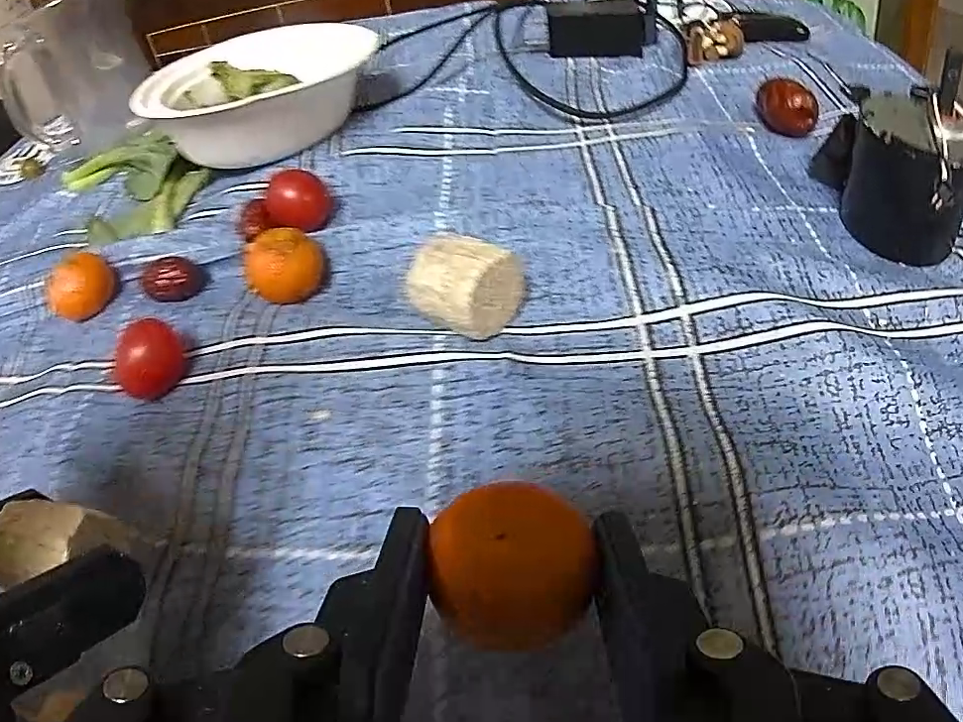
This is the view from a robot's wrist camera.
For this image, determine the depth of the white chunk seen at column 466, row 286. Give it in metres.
The white chunk seen at column 466, row 286 sits 0.192 metres from the camera.

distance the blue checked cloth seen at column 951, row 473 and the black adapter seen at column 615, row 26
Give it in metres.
The Euclidean distance from the blue checked cloth seen at column 951, row 473 to the black adapter seen at column 615, row 26 measures 0.343 metres.

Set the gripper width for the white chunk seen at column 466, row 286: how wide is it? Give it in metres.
For the white chunk seen at column 466, row 286, the width is 0.040 metres.

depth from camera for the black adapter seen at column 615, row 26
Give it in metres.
Judging by eye, the black adapter seen at column 615, row 26 is 0.360 metres from the camera.

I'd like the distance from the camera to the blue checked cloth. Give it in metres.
From the lens, the blue checked cloth is about 0.149 metres away.

